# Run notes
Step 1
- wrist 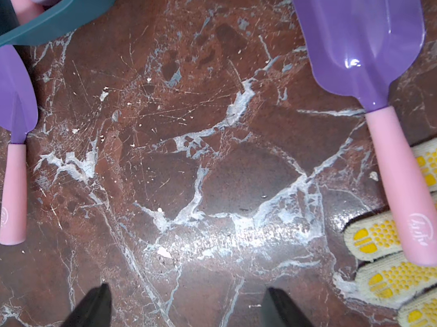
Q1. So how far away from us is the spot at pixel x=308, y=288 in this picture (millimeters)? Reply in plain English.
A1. The range from the camera to the spot at pixel x=308, y=288 is 264 mm.

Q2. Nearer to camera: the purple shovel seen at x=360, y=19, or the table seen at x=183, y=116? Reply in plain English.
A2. Of the two, the purple shovel seen at x=360, y=19 and the table seen at x=183, y=116, the one nearest the camera is the purple shovel.

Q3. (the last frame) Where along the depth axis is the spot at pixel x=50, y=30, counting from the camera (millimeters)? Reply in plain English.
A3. The camera is separated from the spot at pixel x=50, y=30 by 211 mm.

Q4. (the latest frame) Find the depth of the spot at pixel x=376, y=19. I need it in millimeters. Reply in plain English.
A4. The camera sees the spot at pixel x=376, y=19 at a depth of 196 mm.

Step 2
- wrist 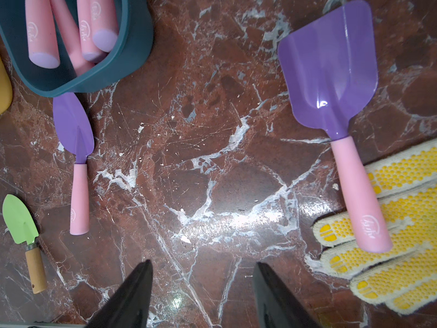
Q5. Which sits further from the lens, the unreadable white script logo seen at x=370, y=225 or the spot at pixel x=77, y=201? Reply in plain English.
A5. Seen from the camera, of the spot at pixel x=77, y=201 and the unreadable white script logo seen at x=370, y=225 the further one is the spot at pixel x=77, y=201.

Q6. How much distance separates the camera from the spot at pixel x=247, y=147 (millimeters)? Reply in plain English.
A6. From where the picture was taken, the spot at pixel x=247, y=147 is about 220 mm away.

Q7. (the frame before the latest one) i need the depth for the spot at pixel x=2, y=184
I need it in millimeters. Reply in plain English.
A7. In camera coordinates, the spot at pixel x=2, y=184 has a depth of 309 mm.

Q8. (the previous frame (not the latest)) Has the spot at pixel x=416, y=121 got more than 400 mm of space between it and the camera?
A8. Nope.

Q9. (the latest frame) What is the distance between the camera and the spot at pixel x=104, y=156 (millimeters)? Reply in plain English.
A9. The estimated depth of the spot at pixel x=104, y=156 from the camera is 267 mm.

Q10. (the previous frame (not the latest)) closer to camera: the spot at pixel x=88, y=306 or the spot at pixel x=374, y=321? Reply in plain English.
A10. Between the spot at pixel x=88, y=306 and the spot at pixel x=374, y=321, the lens is nearest to the spot at pixel x=88, y=306.

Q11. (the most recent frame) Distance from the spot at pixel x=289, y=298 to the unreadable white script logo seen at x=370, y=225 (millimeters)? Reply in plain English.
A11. The Euclidean distance from the unreadable white script logo seen at x=370, y=225 to the spot at pixel x=289, y=298 measures 156 mm.

